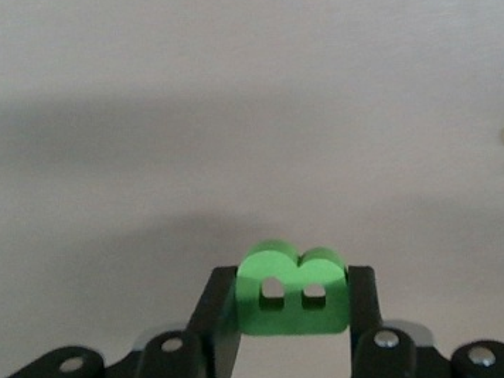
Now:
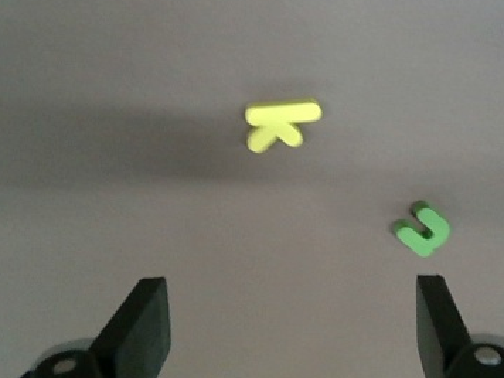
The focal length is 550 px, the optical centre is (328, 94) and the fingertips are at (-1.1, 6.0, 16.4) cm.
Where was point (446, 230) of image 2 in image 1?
out of view
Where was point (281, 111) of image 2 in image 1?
out of view
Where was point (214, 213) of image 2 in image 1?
[489, 255]
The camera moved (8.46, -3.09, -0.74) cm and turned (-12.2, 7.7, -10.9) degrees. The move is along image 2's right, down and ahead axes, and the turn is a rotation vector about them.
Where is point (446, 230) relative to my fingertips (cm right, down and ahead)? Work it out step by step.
Same point in image 1: out of view, so can't triangulate
Depth ≈ 28.5 cm
Right of the camera = (x - centre x) × depth / focal length = (446 - 328) × 28.5 / 550 = 6.1 cm
Down from the camera = (y - centre y) × depth / focal length = (230 - 94) × 28.5 / 550 = 7.0 cm
From the fingertips = (right, down, depth) - fingertips = (6.1, 7.0, 28.5) - (-1.1, 6.0, 16.4) = (7.2, 1.0, 12.1) cm
If I closed now, would that point be between the fingertips? no
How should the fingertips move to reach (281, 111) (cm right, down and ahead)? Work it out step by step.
Same point in image 1: out of view, so can't triangulate
Depth ≈ 25.0 cm
Right of the camera = (x - centre x) × depth / focal length = (281 - 328) × 25.0 / 550 = -2.1 cm
Down from the camera = (y - centre y) × depth / focal length = (111 - 94) × 25.0 / 550 = 0.8 cm
From the fingertips = (right, down, depth) - fingertips = (-2.1, 0.8, 25.0) - (-1.1, 6.0, 16.4) = (-1.0, -5.2, 8.6) cm
If I closed now, would that point be between the fingertips? no
